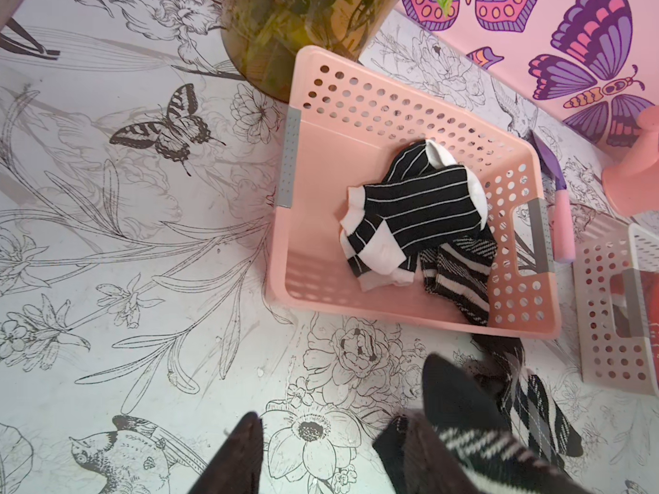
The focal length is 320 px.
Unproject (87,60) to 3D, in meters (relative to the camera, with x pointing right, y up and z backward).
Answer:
(-0.207, 0.149, -0.279)

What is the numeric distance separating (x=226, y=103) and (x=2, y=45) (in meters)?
0.168

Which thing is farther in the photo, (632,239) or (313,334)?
(632,239)

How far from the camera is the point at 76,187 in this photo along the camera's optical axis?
253 millimetres

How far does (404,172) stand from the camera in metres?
0.370

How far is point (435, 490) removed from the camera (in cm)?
6.8

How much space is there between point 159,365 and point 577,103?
0.743m

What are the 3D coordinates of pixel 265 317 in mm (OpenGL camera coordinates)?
(-57, -59, -285)

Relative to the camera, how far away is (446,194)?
36.4 cm

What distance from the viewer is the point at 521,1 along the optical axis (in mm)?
455

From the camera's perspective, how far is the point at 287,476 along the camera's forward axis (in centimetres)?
26.1

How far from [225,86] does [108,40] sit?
101 mm

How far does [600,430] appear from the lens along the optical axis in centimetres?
42.0

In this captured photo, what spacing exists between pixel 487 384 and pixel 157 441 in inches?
11.95

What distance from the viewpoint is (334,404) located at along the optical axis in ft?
0.952

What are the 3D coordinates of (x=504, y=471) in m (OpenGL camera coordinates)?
(0.075, -0.090, -0.134)

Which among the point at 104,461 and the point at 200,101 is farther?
the point at 200,101

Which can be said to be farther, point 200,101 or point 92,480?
point 200,101

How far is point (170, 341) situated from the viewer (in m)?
0.253

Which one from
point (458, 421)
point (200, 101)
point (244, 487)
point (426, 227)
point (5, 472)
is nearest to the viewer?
point (244, 487)

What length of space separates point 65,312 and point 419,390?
31.2 centimetres

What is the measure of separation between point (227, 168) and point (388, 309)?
0.671 ft

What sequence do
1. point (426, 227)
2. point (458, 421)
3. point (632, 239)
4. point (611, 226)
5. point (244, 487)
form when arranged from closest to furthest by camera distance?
point (244, 487)
point (458, 421)
point (426, 227)
point (632, 239)
point (611, 226)
